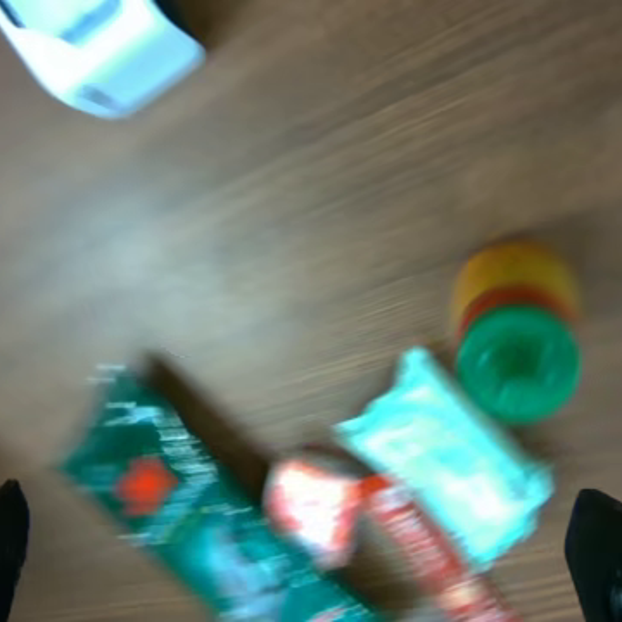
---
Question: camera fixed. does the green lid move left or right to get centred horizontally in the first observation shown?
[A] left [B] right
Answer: A

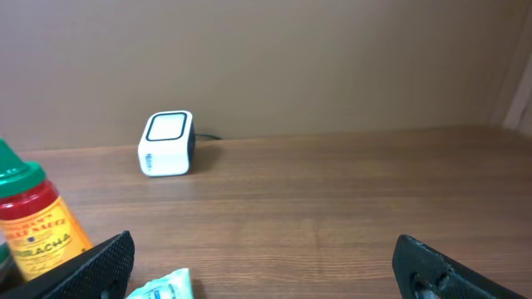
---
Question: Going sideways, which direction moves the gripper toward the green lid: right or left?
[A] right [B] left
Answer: B

